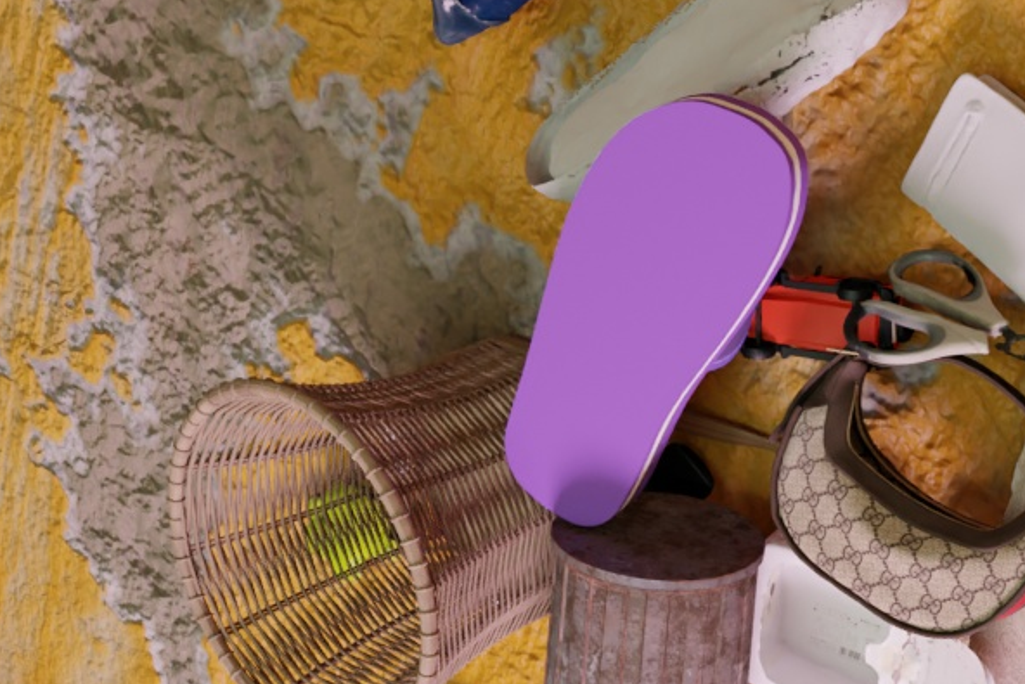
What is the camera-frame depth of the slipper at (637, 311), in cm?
85.3
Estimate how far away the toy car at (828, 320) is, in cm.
88.7
